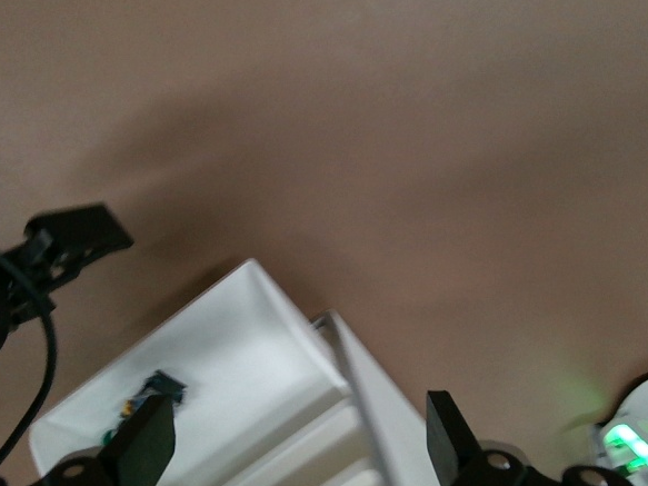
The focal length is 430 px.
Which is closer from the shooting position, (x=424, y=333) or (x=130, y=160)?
(x=130, y=160)

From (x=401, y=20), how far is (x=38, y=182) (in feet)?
1.246

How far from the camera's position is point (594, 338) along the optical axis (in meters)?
0.553

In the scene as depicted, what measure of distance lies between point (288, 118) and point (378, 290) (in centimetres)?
21.3

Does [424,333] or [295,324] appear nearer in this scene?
[295,324]

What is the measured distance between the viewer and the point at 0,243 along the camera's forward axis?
0.421 meters

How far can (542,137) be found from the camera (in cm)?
46.0

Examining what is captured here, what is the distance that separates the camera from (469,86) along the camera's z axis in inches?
17.07

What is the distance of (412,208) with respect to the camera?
466 millimetres

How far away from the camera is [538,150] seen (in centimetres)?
46.4

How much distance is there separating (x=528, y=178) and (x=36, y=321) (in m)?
0.553

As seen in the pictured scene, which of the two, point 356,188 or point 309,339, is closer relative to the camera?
point 309,339

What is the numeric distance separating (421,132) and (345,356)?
0.237 metres

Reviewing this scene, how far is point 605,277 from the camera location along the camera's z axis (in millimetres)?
526

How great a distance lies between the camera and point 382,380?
0.483m

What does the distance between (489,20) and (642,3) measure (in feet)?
0.538

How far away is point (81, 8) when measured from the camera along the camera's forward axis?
371 mm

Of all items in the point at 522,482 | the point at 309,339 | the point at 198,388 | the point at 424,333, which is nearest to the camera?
the point at 522,482

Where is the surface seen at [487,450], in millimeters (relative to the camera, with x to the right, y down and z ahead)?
(42, 53, 109)

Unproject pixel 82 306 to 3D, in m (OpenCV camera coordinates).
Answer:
(-0.253, 0.067, 0.451)

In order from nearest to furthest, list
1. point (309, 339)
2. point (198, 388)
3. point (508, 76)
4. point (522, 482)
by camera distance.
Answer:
1. point (522, 482)
2. point (309, 339)
3. point (198, 388)
4. point (508, 76)

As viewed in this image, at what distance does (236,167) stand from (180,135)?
0.060 meters

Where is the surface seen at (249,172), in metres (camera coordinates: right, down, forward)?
(-0.075, -0.070, 0.432)
